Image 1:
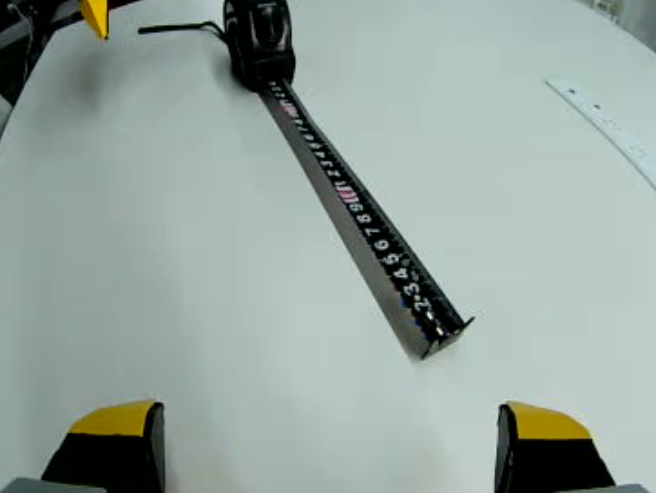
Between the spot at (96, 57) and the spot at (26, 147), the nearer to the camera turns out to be the spot at (26, 147).
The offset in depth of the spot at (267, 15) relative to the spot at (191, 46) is -0.10 m.
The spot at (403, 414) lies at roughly 0.16 m from the camera.
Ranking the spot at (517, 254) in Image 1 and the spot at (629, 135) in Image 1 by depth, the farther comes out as the spot at (629, 135) in Image 1.
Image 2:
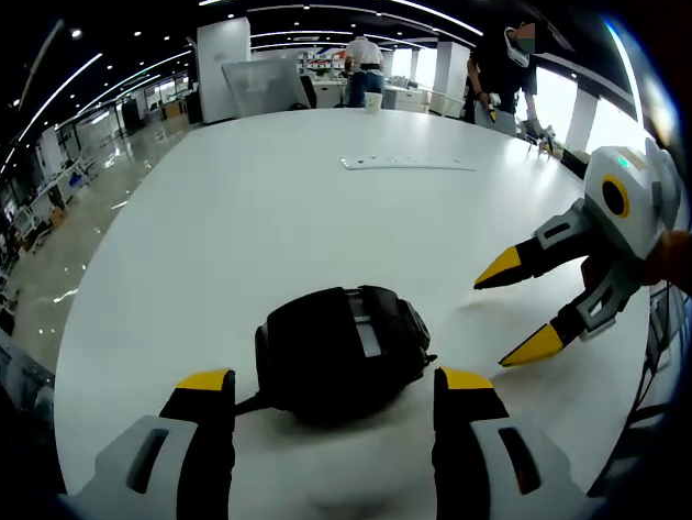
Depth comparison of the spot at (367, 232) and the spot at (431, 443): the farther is the spot at (367, 232).
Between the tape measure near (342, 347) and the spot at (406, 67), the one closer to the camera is the tape measure near (342, 347).
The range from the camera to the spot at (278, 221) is 0.26 m.
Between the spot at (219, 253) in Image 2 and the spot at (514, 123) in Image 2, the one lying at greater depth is the spot at (514, 123) in Image 2.
